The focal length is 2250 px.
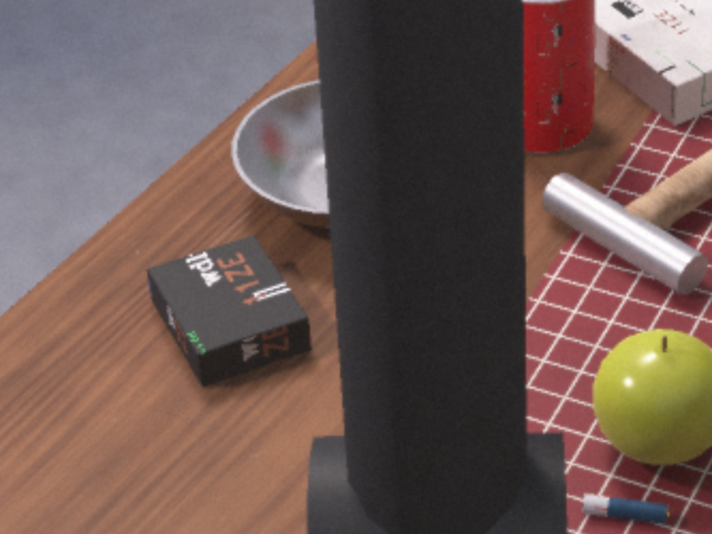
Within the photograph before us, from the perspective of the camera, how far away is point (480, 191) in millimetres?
875

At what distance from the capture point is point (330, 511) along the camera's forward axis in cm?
98.5

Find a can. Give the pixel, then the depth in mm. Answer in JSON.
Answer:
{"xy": [559, 45], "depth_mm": 1366}

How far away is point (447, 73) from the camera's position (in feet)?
2.755

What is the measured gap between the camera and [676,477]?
1.203 metres

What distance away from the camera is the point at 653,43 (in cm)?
145.2

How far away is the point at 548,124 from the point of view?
1404 mm

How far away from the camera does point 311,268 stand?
1.353 metres
